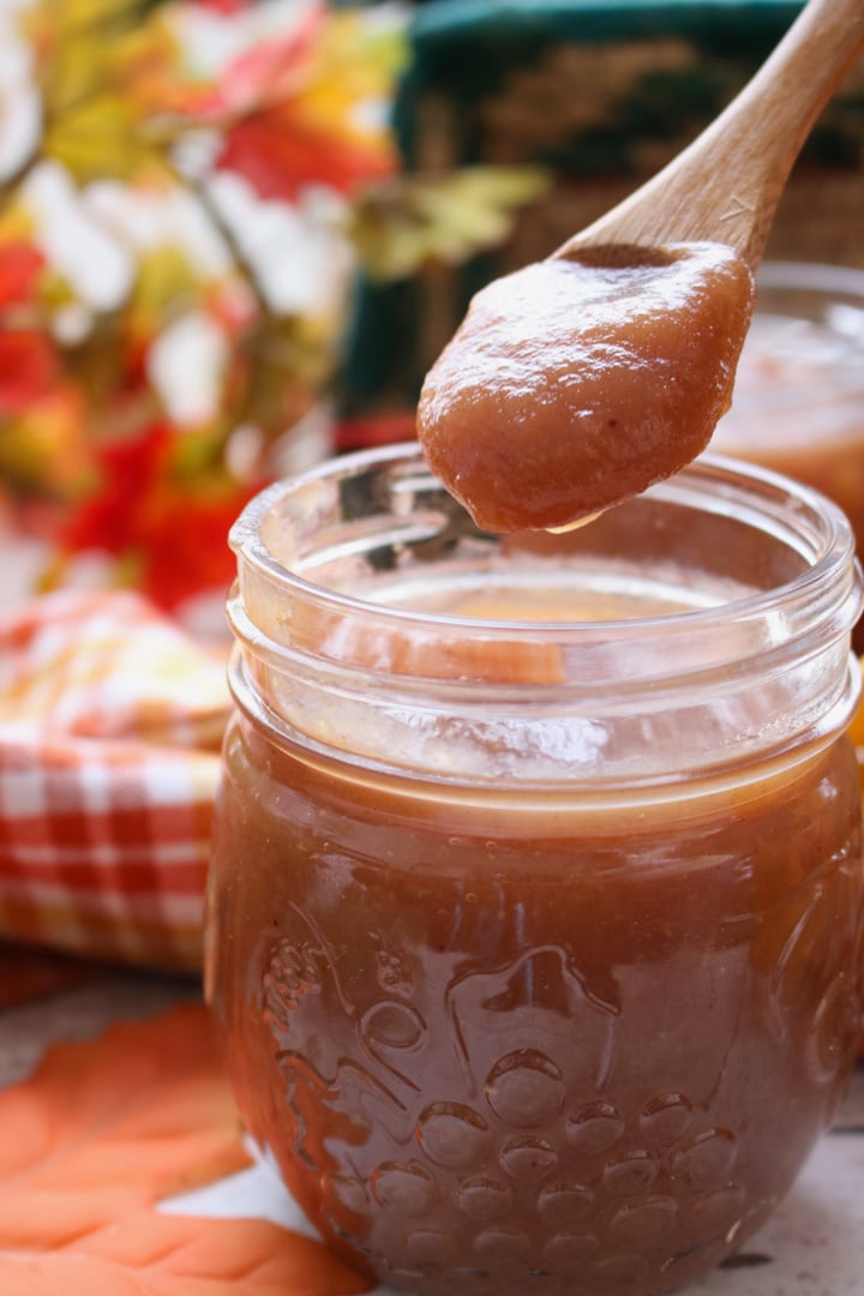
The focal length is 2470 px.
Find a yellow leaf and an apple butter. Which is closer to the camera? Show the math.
Yellow leaf: at (439, 217), depth: about 50.1 cm
Apple butter: at (583, 379), depth: about 30.0 cm
Depths: 30.0 < 50.1
Closer: apple butter
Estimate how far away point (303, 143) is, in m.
0.501
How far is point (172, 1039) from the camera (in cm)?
37.8
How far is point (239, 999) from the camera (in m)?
0.320
